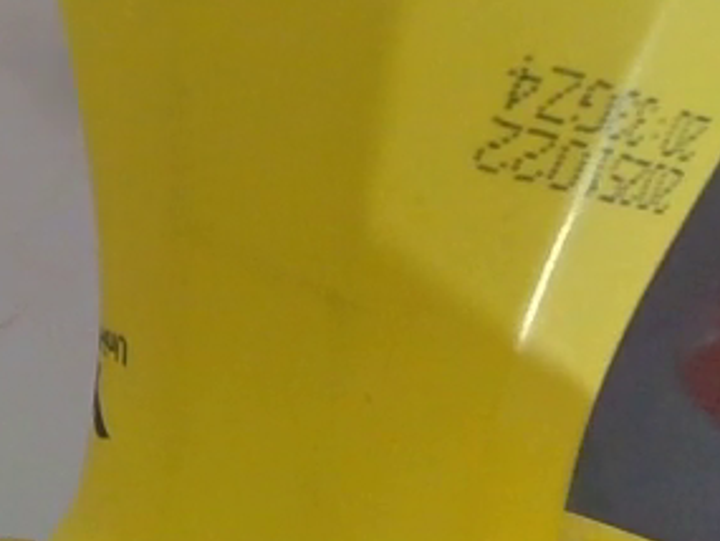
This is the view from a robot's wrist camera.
Please verify whether the lens is less than 150 mm from the printed date code located at (582,137).
A. Yes B. No
Answer: A
Please verify whether the lens is less than 200 mm from the spot at pixel (281,289).
A. Yes B. No
Answer: A
Please verify whether the lens is less than 33 mm from the spot at pixel (223,314).
A. Yes B. No
Answer: B
Please verify whether the lens is less than 100 mm from the spot at pixel (170,337).
A. Yes B. No
Answer: A
Please verify whether the lens is less than 30 mm from the spot at pixel (557,249).
A. Yes B. No
Answer: B
Please verify whether the lens is less than 80 mm from the spot at pixel (256,34).
A. No B. Yes
Answer: B
